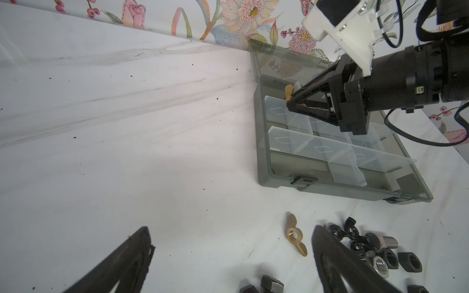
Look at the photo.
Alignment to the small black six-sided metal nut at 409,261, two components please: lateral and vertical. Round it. Right 25 centimeters, down 16 centimeters
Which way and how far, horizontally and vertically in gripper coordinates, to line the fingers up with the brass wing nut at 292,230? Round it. Right 8 centimeters, down 11 centimeters
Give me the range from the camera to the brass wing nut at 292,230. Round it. 22 centimeters
